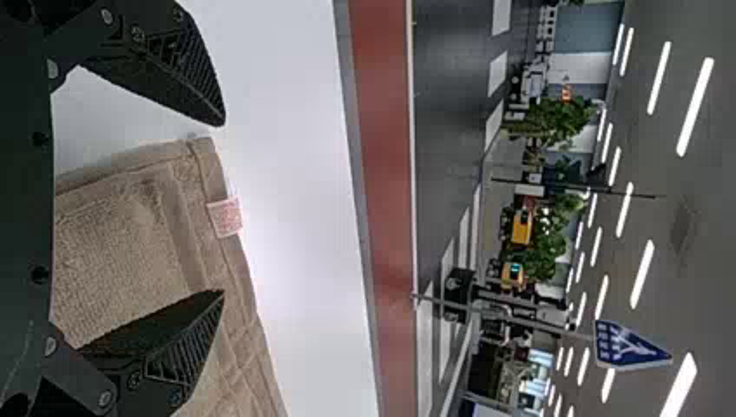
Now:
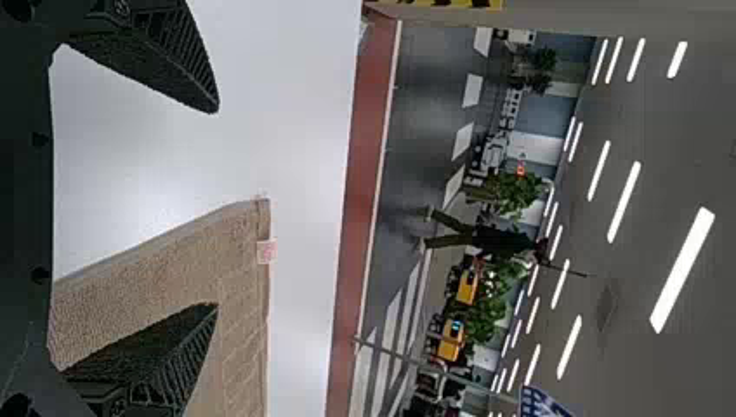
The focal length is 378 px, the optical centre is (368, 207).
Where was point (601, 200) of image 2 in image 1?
[664, 112]
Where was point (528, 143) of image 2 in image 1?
[571, 64]
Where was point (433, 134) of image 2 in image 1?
[463, 71]
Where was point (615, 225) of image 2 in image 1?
[685, 136]
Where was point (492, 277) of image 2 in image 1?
[547, 213]
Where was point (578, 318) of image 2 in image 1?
[649, 243]
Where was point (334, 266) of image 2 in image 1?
[352, 224]
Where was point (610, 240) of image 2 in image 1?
[680, 154]
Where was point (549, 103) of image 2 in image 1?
[591, 14]
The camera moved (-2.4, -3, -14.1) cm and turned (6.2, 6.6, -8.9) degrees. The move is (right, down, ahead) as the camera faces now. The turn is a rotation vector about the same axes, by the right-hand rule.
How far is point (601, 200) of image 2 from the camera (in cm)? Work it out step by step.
Match in image 1: (664, 112)
Lens distortion: small
Without the rotation = (664, 112) rotated by (-6.2, -6.6, 8.9) degrees = (603, 199)
Disparity in x = 603 - 601 = 2 px, too small to triangulate
Depth ≈ 676.8 cm
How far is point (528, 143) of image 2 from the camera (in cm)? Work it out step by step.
Match in image 1: (571, 64)
Lens distortion: small
Without the rotation = (571, 64) rotated by (-6.2, -6.6, 8.9) degrees = (528, 142)
Disparity in y = 142 - 143 = -1 px, too small to triangulate
Depth ≈ 1231.9 cm
